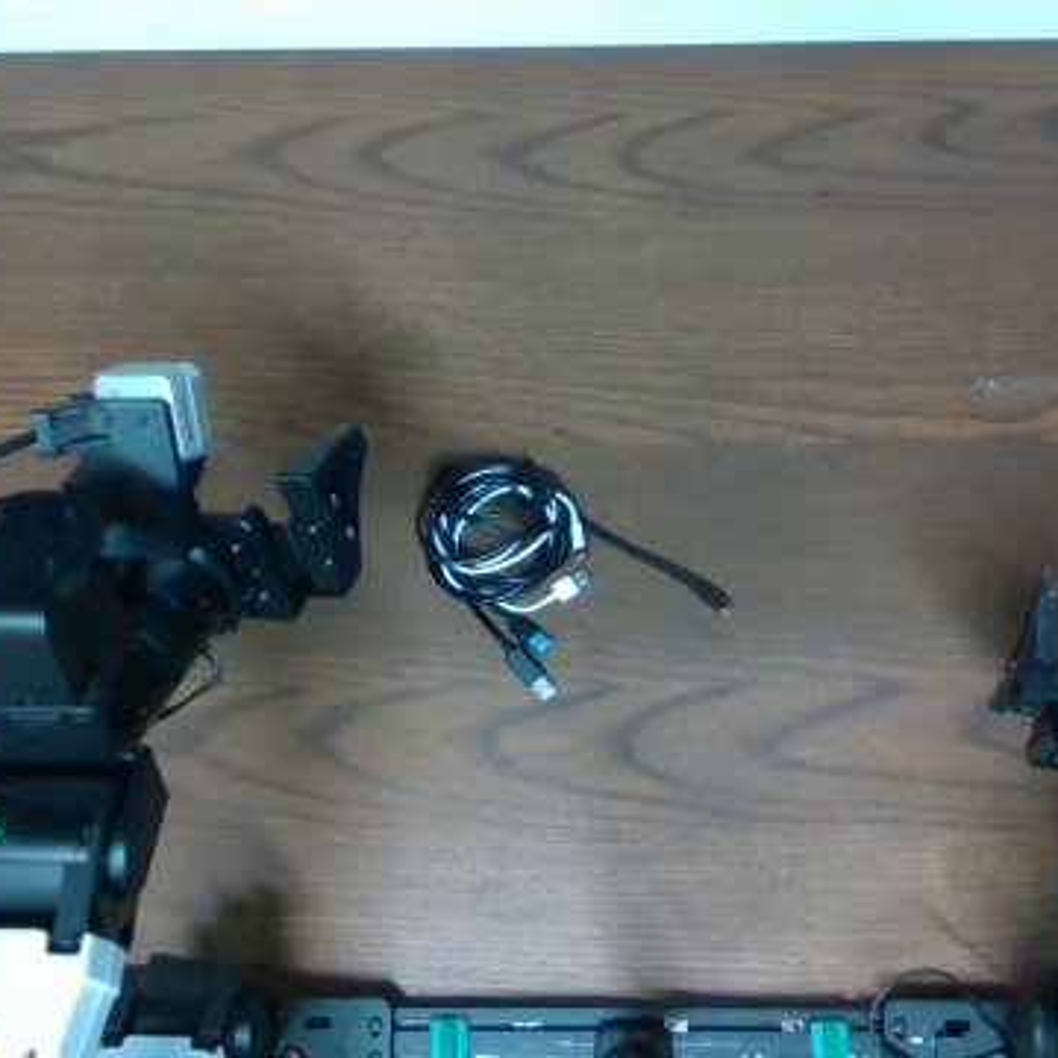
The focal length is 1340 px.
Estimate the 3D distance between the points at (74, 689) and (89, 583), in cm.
4.2
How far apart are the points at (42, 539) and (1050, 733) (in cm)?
50.1
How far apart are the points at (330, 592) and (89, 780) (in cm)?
15.9
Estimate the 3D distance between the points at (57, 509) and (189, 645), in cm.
10.0
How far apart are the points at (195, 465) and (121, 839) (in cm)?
24.8
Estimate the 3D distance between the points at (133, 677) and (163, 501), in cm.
9.1
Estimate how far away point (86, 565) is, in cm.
50.2
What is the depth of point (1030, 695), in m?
0.703
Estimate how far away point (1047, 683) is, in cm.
69.6
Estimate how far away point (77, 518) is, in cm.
51.4
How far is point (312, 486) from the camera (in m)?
0.600
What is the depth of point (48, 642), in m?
0.486
